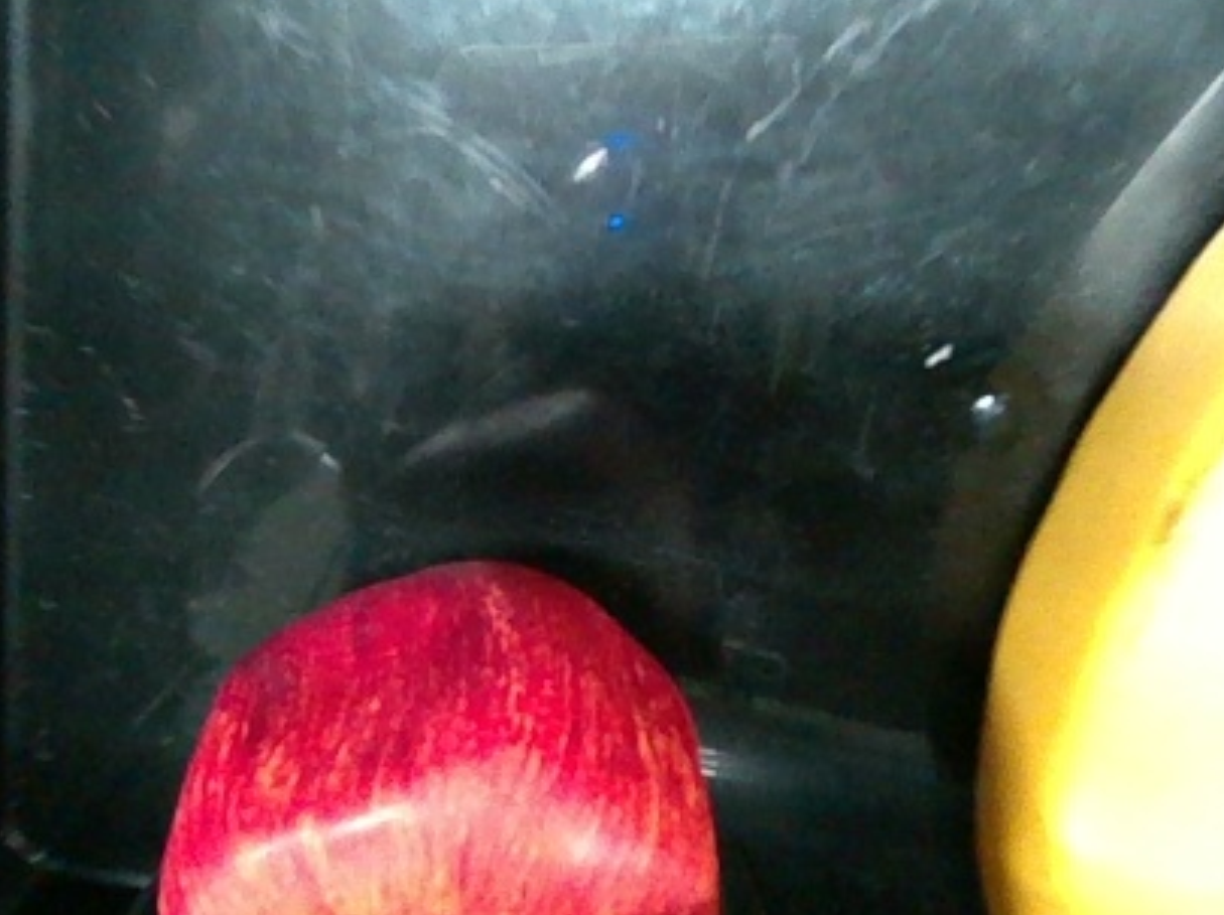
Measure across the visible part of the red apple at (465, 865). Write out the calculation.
Real size ≈ 6.0 cm
Edges: (161, 865), (717, 865)
Size in the image = 717 − 161 = 556 px
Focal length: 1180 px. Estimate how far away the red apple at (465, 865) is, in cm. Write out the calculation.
Depth = focal length × real size / size in the image = 1180 × 6.0 / 556 = 12.7 cm
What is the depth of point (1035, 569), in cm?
15.6
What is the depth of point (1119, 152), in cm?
15.5
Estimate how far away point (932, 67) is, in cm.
15.3
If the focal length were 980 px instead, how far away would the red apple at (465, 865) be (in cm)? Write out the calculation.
Depth = focal length × real size / size in the image = 980 × 6.0 / 556 = 10.6 cm
